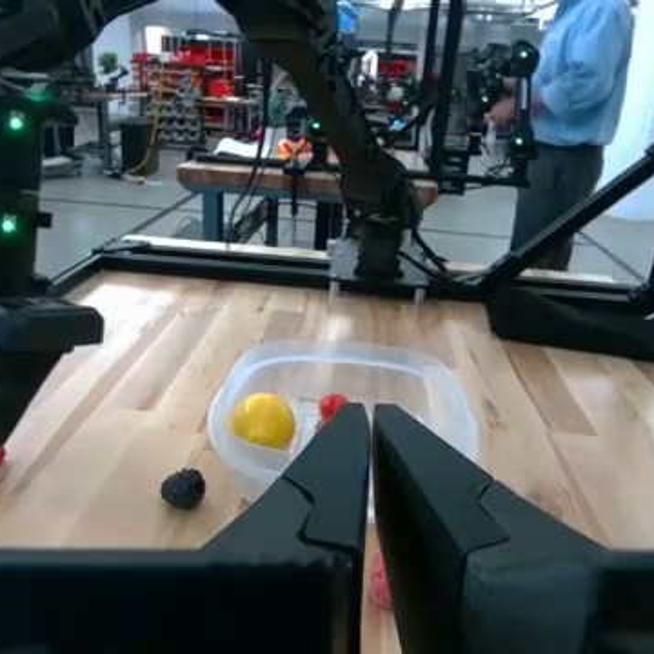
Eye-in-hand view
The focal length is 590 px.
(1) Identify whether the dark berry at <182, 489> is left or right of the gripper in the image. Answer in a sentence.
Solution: Measured against the claw, the dark berry at <182, 489> lies left.
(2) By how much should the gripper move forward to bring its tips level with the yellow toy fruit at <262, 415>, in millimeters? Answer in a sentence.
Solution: The fingertips would draw even with the yellow toy fruit at <262, 415> after a forward move of 264 mm.
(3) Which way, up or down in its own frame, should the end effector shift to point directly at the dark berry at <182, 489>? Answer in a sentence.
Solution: In the tool frame, the vertical direction toward the dark berry at <182, 489> is down.
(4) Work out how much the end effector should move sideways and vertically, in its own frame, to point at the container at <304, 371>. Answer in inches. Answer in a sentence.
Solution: The alignment correction needed for the container at <304, 371> in the gripper's frame is 1.2 in left and 6.1 in down.
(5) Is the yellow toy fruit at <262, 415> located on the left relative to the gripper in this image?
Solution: yes
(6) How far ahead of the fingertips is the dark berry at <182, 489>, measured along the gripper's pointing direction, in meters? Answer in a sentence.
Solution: Along the gripper's pointing direction, the dark berry at <182, 489> lies ahead of the fingertips by 0.205 m.
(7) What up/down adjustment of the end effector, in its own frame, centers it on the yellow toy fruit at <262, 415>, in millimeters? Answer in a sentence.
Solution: In the gripper's own frame, the vertical correction needed to align with the yellow toy fruit at <262, 415> is 137 mm down.
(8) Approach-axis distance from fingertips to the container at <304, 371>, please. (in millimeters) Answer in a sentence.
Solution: Ignoring sideways offset, the container at <304, 371> is ahead of the fingertips along the tool axis by 383 mm.
